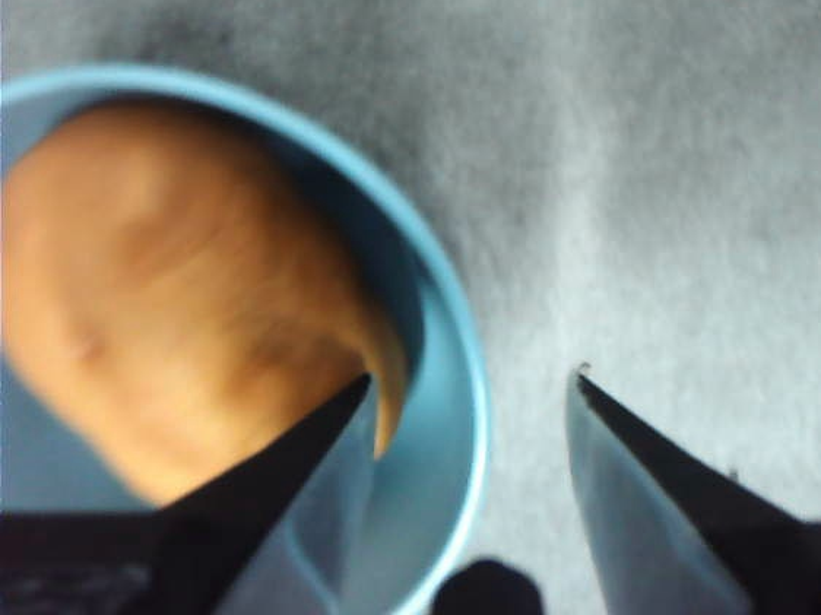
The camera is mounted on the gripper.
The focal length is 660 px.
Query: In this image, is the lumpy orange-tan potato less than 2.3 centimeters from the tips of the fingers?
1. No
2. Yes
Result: 1. No
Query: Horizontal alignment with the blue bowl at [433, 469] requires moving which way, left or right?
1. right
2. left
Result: 2. left
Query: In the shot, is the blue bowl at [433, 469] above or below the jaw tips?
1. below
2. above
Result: 1. below
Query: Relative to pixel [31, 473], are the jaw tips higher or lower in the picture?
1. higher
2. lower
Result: 1. higher
